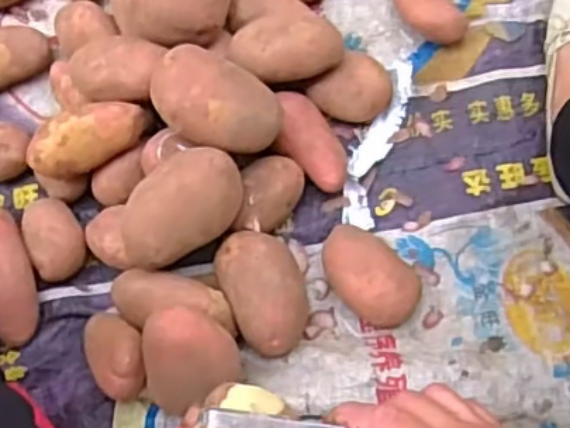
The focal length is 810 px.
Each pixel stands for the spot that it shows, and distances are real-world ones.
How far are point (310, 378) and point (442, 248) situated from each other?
0.618 ft

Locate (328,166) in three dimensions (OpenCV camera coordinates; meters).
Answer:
(0.044, -0.047, 0.806)

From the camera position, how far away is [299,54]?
2.561ft

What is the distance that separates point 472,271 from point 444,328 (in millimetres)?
67

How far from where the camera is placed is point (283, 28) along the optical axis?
30.64 inches

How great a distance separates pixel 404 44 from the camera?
0.85 m

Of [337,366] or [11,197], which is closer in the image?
[337,366]

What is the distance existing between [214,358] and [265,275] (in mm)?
92

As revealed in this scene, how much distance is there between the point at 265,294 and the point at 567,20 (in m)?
0.41

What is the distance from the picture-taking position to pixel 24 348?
80.3 cm

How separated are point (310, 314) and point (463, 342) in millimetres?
154

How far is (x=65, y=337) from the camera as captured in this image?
0.81 m

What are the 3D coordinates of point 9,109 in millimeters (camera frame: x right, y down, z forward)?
(-295, -112, 871)

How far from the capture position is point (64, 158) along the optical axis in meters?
0.76

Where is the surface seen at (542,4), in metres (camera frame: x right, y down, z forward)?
(0.276, -0.224, 0.855)

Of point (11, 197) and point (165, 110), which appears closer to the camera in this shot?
point (165, 110)

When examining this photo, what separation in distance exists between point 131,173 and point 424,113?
307 millimetres

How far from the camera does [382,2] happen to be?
2.832 ft

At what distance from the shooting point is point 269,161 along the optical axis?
79.5 centimetres

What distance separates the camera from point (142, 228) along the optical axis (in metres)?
0.72

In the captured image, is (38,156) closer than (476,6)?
Yes
